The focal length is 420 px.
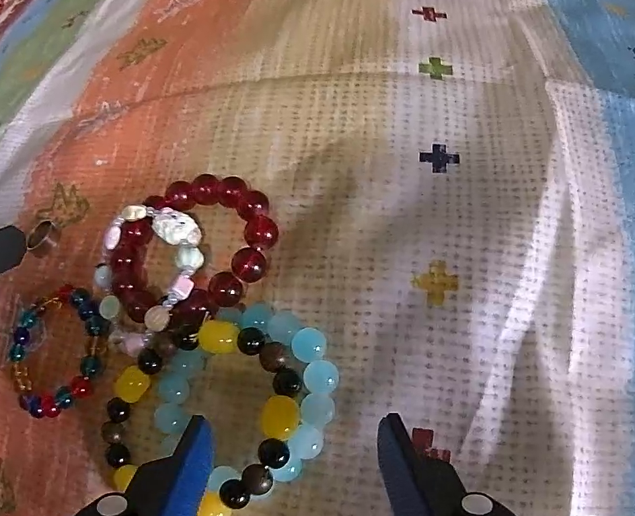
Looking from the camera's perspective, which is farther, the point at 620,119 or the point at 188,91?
the point at 188,91

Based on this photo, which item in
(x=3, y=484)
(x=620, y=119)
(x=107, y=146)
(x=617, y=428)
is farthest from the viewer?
(x=107, y=146)

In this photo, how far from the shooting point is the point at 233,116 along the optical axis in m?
0.195

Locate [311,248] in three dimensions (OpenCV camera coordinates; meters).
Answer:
(-0.002, -0.004, 0.156)

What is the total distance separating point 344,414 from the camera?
0.128 m

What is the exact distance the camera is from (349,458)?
12.2 centimetres

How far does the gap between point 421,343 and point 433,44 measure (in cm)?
16.0

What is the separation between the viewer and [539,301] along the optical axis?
131 mm

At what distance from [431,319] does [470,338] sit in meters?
0.015

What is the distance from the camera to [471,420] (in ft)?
0.391

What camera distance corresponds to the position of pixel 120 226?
0.168 m

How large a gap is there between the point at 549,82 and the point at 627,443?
6.56 inches

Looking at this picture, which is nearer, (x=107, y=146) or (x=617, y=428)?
(x=617, y=428)

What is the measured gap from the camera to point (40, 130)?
0.775 ft

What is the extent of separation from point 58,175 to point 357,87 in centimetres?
17.4

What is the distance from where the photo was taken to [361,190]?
162 mm

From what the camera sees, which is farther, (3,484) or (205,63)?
(205,63)

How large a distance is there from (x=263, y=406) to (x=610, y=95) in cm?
22.3

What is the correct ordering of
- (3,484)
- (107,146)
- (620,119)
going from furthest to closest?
1. (107,146)
2. (620,119)
3. (3,484)

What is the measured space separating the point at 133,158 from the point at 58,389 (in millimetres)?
122

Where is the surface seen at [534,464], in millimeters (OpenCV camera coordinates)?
(72, 63, 108)

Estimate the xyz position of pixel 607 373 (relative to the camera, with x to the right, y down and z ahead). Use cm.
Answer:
(10.4, 3.6, 11.7)

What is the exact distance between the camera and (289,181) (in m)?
0.171
